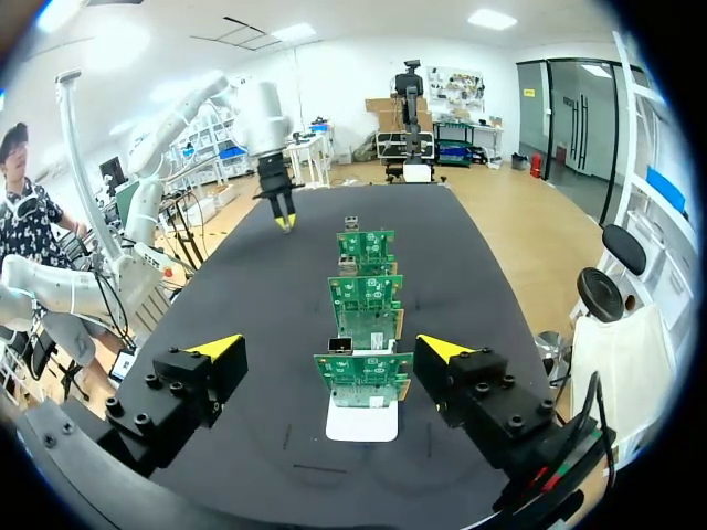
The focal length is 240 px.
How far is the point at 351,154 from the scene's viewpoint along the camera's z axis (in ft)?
11.927

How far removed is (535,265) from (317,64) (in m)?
3.878

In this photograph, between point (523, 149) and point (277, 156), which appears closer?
point (277, 156)

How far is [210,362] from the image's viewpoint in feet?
0.242

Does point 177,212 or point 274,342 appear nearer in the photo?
point 274,342

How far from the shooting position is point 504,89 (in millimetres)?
2496

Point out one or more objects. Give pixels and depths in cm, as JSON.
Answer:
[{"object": "circuit boards", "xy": [365, 381], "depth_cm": 16.0}]

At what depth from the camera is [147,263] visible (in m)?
0.562

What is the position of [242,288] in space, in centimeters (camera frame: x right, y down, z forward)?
(-19.2, 6.2, 43.4)

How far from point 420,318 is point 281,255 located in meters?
0.326

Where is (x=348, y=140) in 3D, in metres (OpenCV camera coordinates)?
(0.155, -1.924, 3.496)

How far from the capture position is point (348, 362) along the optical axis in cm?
14.2

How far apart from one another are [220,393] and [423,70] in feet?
13.943

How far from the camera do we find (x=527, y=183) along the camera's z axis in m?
2.535

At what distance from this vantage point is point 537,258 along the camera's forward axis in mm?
1364

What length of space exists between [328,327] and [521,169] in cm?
457.6

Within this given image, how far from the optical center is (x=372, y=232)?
0.837ft

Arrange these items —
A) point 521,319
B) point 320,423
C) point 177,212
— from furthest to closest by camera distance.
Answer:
1. point 177,212
2. point 521,319
3. point 320,423
